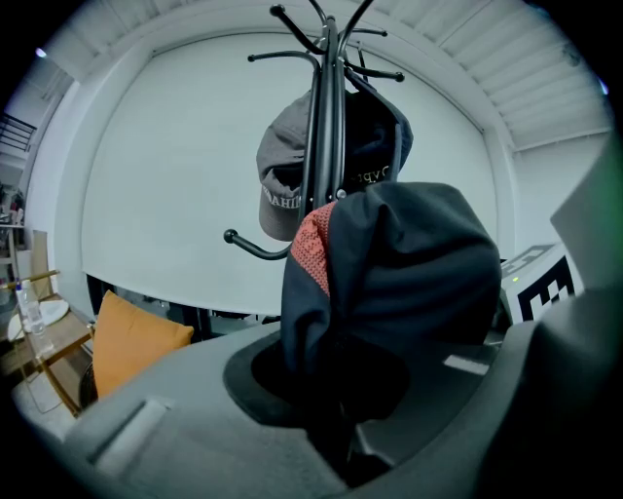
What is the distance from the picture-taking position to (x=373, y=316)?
93mm

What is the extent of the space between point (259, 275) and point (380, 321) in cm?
48.1

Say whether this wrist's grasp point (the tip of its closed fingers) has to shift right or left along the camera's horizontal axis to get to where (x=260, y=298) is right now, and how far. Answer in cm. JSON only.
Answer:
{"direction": "left", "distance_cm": 19.7}

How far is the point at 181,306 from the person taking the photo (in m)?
0.507

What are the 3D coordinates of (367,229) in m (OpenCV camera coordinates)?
(0.034, -0.011, 0.085)

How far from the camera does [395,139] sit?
11.9cm

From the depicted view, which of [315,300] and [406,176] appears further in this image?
[406,176]

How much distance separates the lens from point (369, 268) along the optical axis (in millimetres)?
93

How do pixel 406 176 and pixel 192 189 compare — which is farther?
pixel 406 176

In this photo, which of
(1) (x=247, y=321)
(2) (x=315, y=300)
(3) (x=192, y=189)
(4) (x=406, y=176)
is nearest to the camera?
(2) (x=315, y=300)

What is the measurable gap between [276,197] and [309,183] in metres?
0.056

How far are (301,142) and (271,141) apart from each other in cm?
5.0

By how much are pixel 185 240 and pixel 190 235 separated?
0.029 m

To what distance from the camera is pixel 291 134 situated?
0.593 feet

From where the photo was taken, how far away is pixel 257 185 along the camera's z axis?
49.0cm

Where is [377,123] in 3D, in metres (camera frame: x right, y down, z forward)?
(0.083, -0.158, 0.144)

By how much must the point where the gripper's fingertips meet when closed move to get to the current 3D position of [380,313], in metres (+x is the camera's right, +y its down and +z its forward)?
(0.039, -0.008, -0.018)

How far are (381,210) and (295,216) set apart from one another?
0.558 feet

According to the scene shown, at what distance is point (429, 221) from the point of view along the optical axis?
0.079 metres

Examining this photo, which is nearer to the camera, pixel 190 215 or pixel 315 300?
pixel 315 300

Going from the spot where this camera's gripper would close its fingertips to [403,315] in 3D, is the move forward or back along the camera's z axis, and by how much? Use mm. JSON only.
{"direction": "back", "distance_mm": 23}

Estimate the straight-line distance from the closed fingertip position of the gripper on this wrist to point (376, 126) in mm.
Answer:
225

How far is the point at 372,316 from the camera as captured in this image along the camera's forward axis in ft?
0.306

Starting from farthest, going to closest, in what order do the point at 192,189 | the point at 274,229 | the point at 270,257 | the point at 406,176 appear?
the point at 406,176 > the point at 192,189 > the point at 274,229 > the point at 270,257

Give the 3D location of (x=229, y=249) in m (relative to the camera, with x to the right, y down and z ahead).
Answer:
(-0.293, 0.008, 0.484)

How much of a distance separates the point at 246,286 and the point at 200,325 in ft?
1.678

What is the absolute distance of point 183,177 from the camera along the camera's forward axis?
439 millimetres
